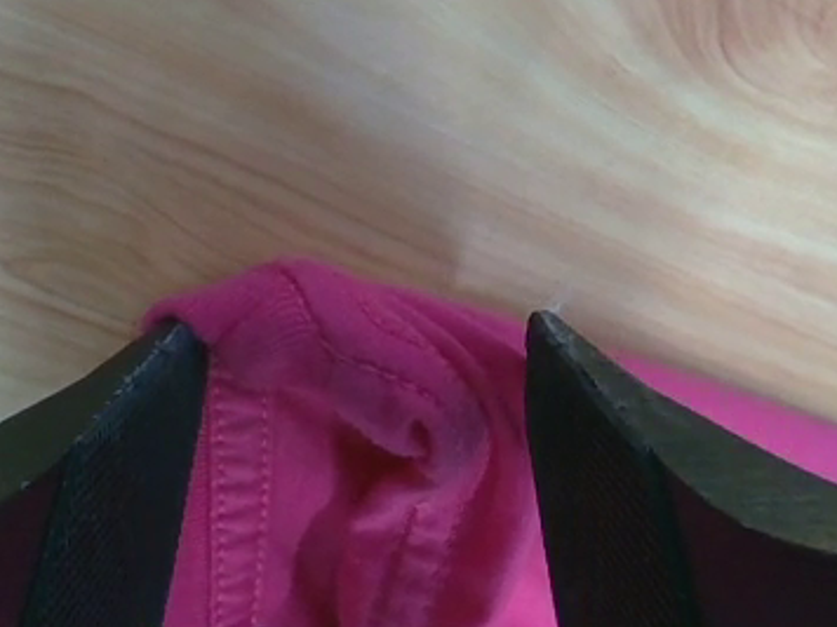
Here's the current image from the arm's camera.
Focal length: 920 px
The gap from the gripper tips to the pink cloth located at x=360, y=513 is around three centimetres.
